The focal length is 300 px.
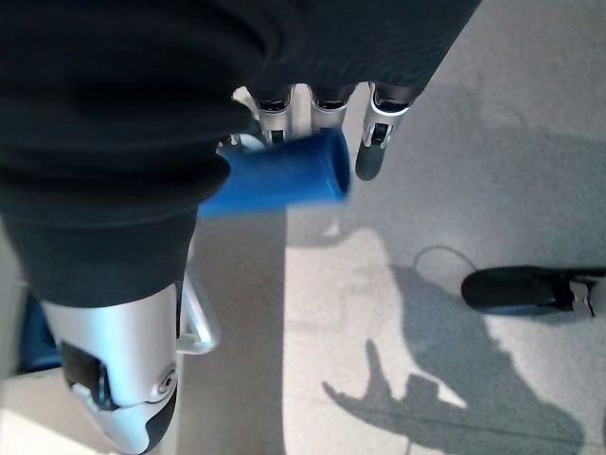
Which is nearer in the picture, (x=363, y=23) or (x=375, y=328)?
(x=363, y=23)

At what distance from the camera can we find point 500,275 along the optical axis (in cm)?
47.9

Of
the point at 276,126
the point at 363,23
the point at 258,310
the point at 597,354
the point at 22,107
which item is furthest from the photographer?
the point at 258,310

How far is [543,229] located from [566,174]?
0.092 meters

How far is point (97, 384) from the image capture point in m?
0.117

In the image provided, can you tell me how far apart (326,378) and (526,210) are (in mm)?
444

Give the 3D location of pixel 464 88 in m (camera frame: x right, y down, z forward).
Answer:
(0.311, -0.271, 0.531)

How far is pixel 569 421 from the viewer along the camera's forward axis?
16.85 inches

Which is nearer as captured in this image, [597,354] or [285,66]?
[285,66]

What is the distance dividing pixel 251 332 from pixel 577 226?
0.586 m

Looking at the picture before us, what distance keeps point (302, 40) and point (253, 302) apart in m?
0.598

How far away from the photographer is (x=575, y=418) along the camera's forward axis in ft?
1.396

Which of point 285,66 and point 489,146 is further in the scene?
point 489,146

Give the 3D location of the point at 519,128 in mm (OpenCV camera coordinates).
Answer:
(380, -186, 493)

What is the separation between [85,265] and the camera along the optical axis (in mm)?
76

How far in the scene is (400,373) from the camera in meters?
0.521

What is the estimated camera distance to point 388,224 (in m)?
0.550

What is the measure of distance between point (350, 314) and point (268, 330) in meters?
0.175

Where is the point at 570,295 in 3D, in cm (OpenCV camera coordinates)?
(39.7, 7.5, 41.9)

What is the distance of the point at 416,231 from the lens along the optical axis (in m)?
0.532

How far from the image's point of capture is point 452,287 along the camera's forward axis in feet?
1.662

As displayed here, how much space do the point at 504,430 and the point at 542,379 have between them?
0.097 meters

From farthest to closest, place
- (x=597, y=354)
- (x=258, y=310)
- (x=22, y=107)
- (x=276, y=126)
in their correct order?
(x=258, y=310), (x=597, y=354), (x=276, y=126), (x=22, y=107)
